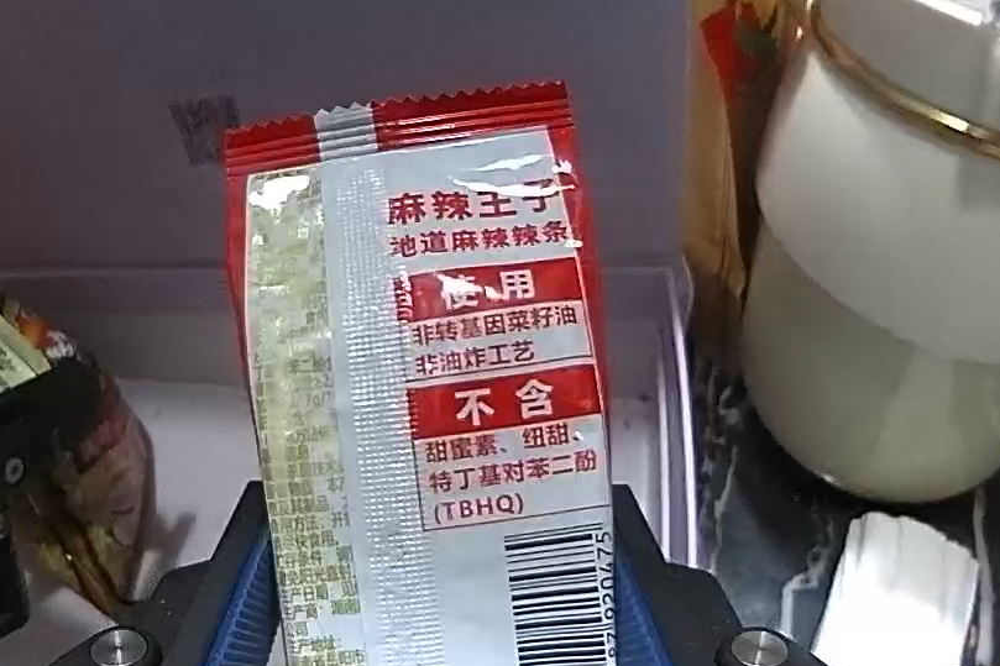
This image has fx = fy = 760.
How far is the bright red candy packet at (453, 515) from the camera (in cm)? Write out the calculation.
Real size ~ 4.6 cm
Endpoints: (274, 538), (610, 495)
Size in the image = sqrt((610 - 274)**2 + (538 - 495)**2) = 339 px
Depth = focal length * real size / size in the image = 760 * 4.6 / 339 = 10.3 cm
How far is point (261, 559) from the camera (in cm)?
9.8
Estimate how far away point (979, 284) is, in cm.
11.7
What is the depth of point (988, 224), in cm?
11.1
